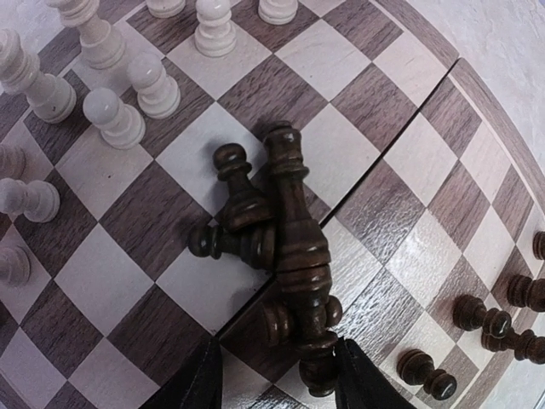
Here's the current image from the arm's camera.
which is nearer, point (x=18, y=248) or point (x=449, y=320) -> point (x=18, y=248)
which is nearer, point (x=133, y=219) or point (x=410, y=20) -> point (x=133, y=219)
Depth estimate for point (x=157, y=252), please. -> 9.7 cm
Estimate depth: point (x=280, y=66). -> 10.9 cm
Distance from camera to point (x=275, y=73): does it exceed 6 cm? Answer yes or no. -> yes
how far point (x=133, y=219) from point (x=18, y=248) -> 5.3 cm
